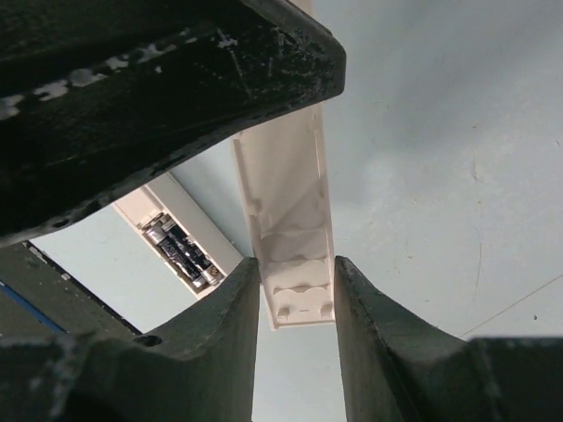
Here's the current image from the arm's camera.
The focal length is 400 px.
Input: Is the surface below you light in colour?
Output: Yes
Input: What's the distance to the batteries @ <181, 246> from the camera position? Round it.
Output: About 0.21 meters.
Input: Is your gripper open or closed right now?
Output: Closed on a pale strip
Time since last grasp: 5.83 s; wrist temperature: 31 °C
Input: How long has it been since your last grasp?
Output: 5.83 s
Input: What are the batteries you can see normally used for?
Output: They supply electrical power to small devices.
